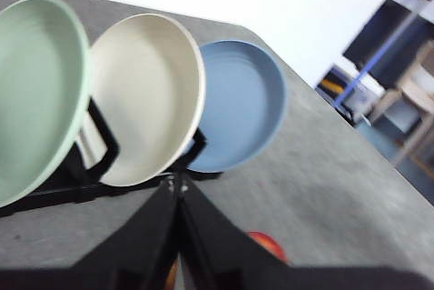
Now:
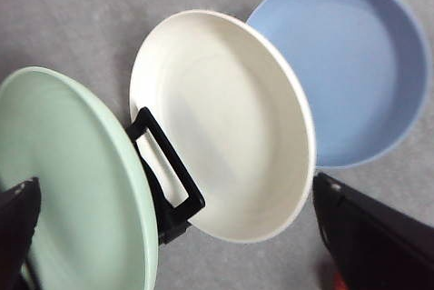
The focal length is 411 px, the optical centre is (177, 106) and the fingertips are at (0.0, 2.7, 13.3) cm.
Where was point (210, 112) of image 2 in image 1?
[135, 97]
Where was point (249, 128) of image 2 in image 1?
[161, 108]
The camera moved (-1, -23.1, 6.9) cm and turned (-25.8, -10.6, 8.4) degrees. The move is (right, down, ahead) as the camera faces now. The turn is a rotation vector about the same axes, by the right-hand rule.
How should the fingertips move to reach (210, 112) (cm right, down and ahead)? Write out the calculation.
In image 1: (135, 97)
Lens distortion: small
With the camera's turn undone = (135, 97) rotated by (25.8, 10.6, -8.4) degrees = (196, -102)
Parallax in y = -102 − 112 = -214 px
Pixels from centre = -102 − 106 = -208 px
Depth = (focal length × move down − pixels from centre × move ahead) / parallax = (411 × (-23.1) − (-208) × 6.9) / (-214) = (-9494.1 − (-1435.2)) / (-214) = -8058.9 / (-214) = 37.7 cm
Right of the camera = (x − centre x) × depth / focal length = (210 − 177) × 37.7 / 411 = 3.0 cm
Down from the camera = (y − centre y) × depth / focal length = (112 − 106) × 37.7 / 411 = 0.6 cm
Offset = (right, down, depth) − fingertips = (3.0, 0.6, 37.7) − (0.0, 2.7, 13.3) = (3.0, -2.1, 24.4) cm
If I closed now, would that point be between the fingertips? no
